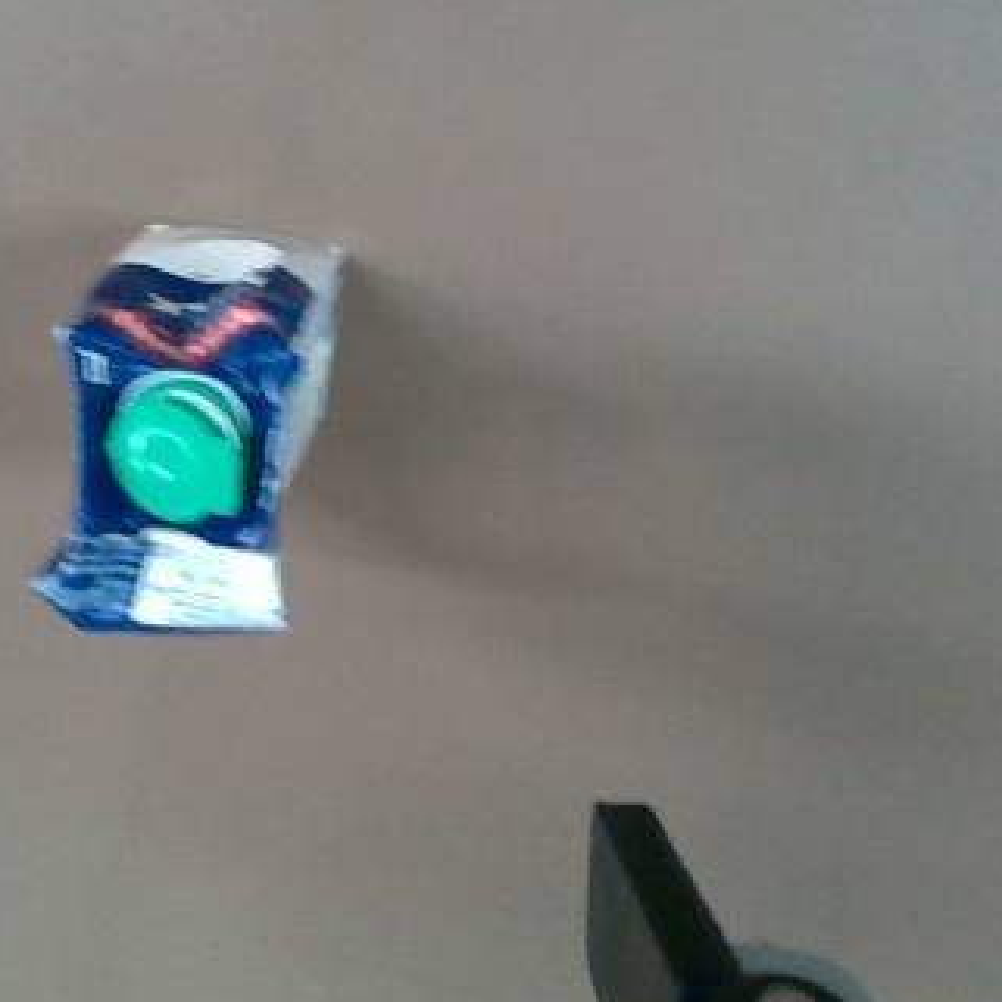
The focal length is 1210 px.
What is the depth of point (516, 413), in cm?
47.9
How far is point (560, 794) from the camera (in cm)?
52.3
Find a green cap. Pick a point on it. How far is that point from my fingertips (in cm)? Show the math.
Where the fingertips would meet: at (246, 831), depth ≈ 16.4 cm
Green cap: at (176, 441), depth ≈ 28.1 cm
Ahead = object depth - fingertip depth = 28.1 - 16.4 = 11.7 cm
Right of the fingertips ≈ -2.4 cm
Down from the fingertips ≈ -4.8 cm
Distance = √(ahead² + right² + down²) = √(11.7² + (-2.4)² + (-4.8)²) = 12.9 cm
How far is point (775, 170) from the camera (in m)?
0.450
